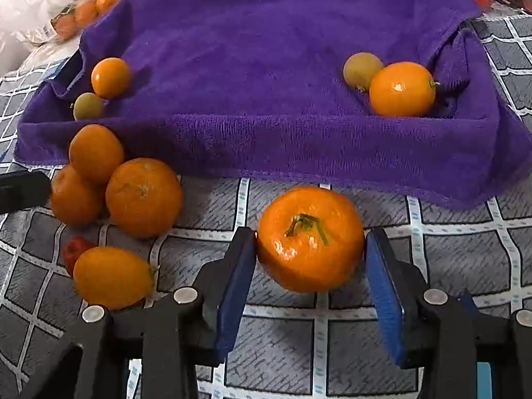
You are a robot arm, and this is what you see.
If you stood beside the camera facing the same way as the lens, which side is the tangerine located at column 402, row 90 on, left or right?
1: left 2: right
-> 2
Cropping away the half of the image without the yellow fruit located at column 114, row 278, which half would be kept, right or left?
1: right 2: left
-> 2
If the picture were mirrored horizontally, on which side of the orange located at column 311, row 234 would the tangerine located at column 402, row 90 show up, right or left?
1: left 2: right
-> 1
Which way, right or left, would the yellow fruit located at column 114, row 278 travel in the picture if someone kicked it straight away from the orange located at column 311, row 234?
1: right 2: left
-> 2
